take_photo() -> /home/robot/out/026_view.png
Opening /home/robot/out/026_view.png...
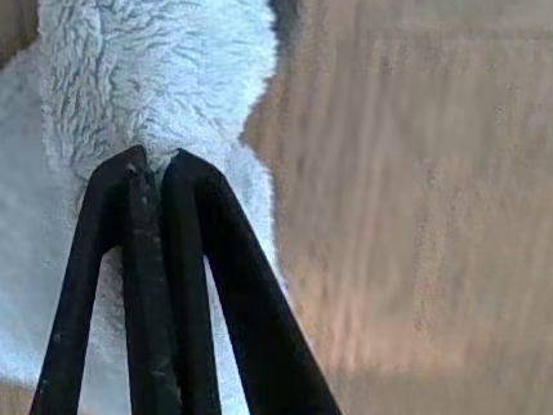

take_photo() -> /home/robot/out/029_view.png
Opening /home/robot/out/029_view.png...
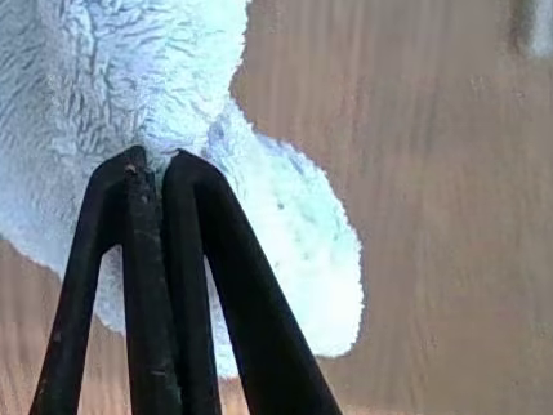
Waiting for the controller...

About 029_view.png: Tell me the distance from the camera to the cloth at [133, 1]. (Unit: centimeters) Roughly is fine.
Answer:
Looks like 13 cm.
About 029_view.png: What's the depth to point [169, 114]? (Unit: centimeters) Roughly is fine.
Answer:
The depth is 13 cm.
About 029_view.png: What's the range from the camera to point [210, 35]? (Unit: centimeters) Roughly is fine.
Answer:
Somewhere near 13 cm.
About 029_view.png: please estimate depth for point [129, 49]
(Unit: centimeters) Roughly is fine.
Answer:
Maybe 13 cm.
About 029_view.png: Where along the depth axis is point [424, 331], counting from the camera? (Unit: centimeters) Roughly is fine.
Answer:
Somewhere near 40 cm.
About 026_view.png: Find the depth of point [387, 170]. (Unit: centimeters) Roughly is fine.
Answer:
Depth: 23 cm.
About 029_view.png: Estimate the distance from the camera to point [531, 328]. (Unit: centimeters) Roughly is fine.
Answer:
It's 42 cm away.
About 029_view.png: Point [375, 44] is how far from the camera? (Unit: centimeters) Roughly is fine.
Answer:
Somewhere near 35 cm.
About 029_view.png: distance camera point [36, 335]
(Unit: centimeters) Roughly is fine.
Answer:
The camera is 36 cm from point [36, 335].
